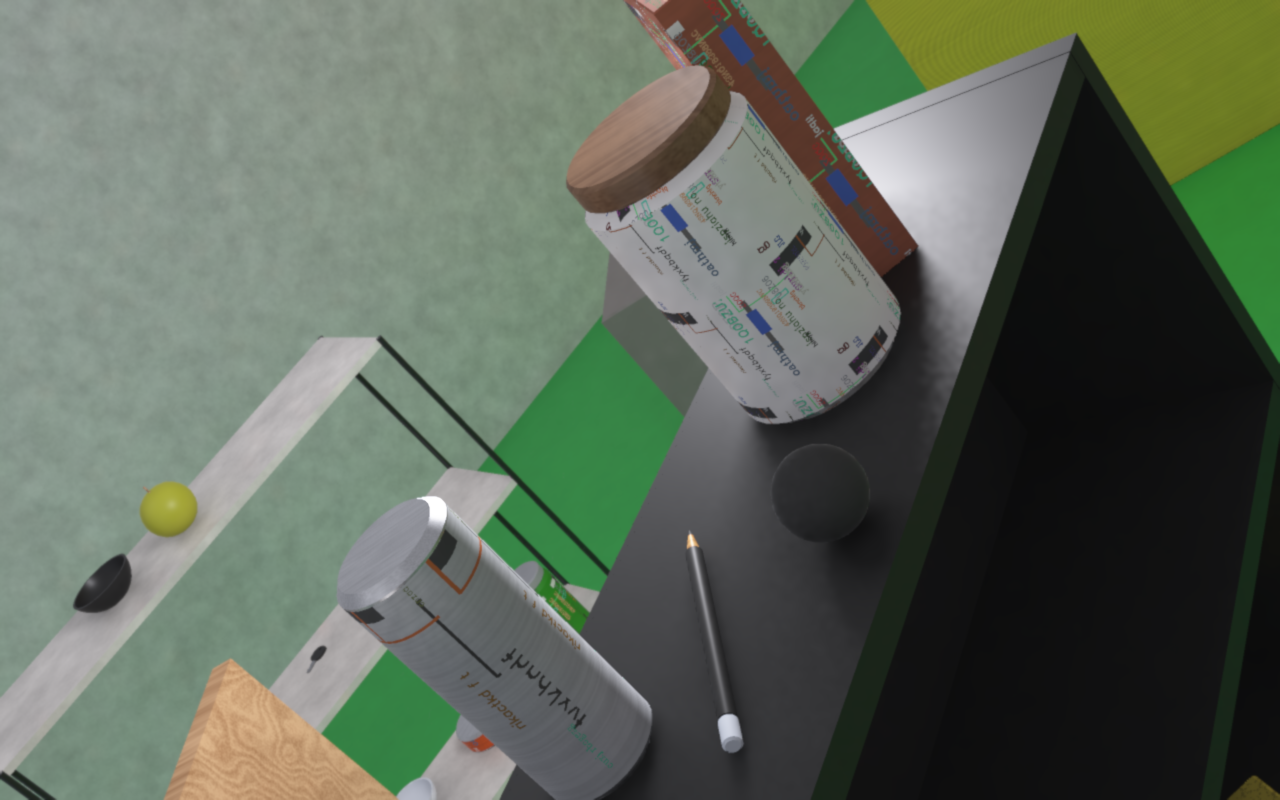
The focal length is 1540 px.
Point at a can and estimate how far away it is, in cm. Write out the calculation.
Position in the image: (494, 650)
Opposite edges: (367, 529), (624, 782)
Size in the image = sqrt((624 - 367)**2 + (782 - 529)**2) = 361 px
Actual size ~ 14.0 cm
Distance = focal length * actual size / size in the image = 1540 * 14.0 / 361 = 59.7 cm
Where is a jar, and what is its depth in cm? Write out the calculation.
Position in the image: (734, 246)
Opposite edges: (622, 103), (845, 398)
Size in the image = sqrt((845 - 622)**2 + (398 - 103)**2) = 370 px
Actual size ~ 16.5 cm
Distance = focal length * actual size / size in the image = 1540 * 16.5 / 370 = 68.7 cm
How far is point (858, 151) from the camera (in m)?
0.873
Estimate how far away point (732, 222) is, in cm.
64.6
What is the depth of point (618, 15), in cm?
444.0
